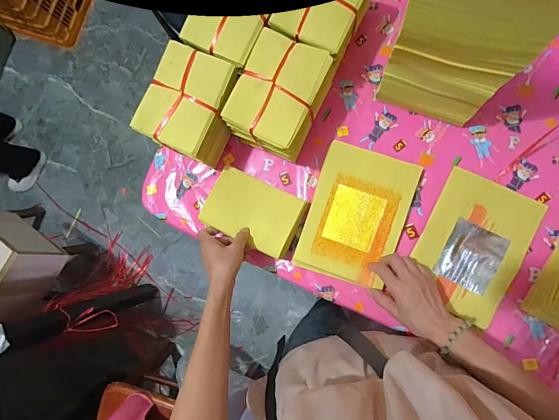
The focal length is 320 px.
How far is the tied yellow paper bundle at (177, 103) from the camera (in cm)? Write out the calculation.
Opposite edges: (212, 55), (171, 149)
Real size ≈ 18.4 cm
Size in pixels = √((212 - 171)² + (149 - 55)²) = 103 px
Distance from the camera = focal length · real size / size in pixels = 320 · 18.4 / 103 = 57.2 cm
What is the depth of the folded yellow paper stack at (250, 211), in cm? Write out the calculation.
Opposite edges: (211, 190), (297, 232)
Real size ≈ 17.6 cm
Size in pixels = √((297 - 211)² + (232 - 190)²) = 96 px
Distance from the camera = focal length · real size / size in pixels = 320 · 17.6 / 96 = 58.7 cm
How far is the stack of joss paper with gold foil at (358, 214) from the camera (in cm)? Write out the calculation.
Opposite edges: (379, 153), (339, 279)
Real size ≈ 23.4 cm
Size in pixels = √((379 - 339)² + (279 - 153)²) = 132 px
Distance from the camera = focal length · real size / size in pixels = 320 · 23.4 / 132 = 56.7 cm
